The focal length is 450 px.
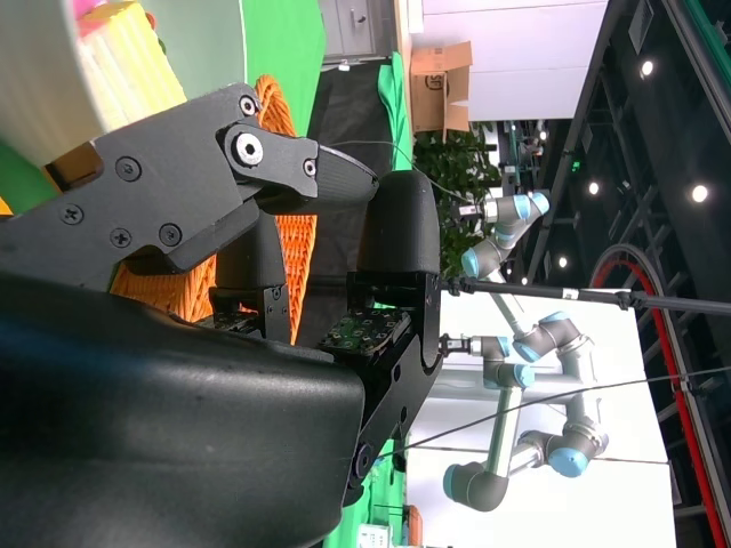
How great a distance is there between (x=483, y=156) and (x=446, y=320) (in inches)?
145.60

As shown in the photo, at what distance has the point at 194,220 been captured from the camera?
4.03 inches

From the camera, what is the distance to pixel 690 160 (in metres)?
3.889

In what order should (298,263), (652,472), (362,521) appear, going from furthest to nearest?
(652,472) → (362,521) → (298,263)

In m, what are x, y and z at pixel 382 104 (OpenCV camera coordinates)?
(0.032, -0.492, 1.293)

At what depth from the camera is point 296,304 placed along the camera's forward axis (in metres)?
0.462

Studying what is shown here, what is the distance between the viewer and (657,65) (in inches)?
168.29

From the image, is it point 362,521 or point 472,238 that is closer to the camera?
point 362,521

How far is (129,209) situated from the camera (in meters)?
0.091

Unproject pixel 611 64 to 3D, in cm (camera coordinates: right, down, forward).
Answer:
(282.5, -245.0, 515.4)

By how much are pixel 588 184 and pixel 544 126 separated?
3.257ft

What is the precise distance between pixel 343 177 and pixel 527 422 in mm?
1846

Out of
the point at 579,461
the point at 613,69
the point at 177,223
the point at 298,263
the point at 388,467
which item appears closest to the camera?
the point at 177,223

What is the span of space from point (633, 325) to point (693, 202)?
241.5 centimetres

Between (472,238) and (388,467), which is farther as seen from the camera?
(472,238)

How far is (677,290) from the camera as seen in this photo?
4.289 meters

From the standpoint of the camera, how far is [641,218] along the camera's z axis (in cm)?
476.5

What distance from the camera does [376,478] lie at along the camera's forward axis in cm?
96.4

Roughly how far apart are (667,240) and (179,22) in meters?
5.262

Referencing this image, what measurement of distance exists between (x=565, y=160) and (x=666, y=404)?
10.574 feet

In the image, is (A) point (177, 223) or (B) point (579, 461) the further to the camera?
(B) point (579, 461)

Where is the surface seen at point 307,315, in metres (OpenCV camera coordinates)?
(-0.145, 0.098, 1.020)

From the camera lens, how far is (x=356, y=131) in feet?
4.094
